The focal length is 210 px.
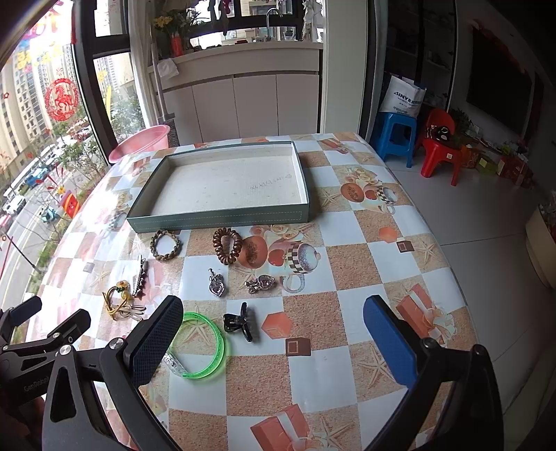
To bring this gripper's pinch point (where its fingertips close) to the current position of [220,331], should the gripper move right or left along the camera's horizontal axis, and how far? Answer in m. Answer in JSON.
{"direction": "left", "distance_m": 0.057}

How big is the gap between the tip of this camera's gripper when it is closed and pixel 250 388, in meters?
0.121

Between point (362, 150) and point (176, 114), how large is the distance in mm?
1393

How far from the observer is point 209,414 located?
0.149 metres

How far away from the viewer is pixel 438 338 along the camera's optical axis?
17.6 centimetres

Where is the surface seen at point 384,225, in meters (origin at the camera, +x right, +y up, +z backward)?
(0.173, 0.018, -0.298)

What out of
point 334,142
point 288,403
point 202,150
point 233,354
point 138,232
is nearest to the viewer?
point 288,403

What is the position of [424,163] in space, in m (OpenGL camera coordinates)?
(1.238, 0.601, -1.336)

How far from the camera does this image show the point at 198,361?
0.188 m

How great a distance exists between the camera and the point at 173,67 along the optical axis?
95.0 centimetres

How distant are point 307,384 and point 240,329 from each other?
0.300ft

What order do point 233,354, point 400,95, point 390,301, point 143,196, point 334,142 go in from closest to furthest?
point 233,354
point 390,301
point 143,196
point 334,142
point 400,95

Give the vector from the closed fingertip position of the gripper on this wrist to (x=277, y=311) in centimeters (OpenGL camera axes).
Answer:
(0.5, -4.6, -9.6)

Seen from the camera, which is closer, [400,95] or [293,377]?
[293,377]

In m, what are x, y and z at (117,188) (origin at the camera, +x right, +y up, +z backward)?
(-0.371, 0.115, -0.404)

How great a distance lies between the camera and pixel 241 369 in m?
0.183

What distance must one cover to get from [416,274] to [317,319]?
0.499ft

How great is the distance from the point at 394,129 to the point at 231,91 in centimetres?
125.2

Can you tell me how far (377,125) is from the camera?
1303mm

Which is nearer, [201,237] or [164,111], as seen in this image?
[201,237]

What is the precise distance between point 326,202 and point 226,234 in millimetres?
169

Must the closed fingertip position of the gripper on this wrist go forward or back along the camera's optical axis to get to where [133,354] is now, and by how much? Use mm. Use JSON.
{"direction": "back", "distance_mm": 70}

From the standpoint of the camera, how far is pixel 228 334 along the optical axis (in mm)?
209

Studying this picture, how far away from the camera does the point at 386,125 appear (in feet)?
4.118

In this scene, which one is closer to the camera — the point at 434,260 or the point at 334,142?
the point at 434,260

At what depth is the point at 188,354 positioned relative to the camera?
0.192 metres

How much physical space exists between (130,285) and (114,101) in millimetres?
1484
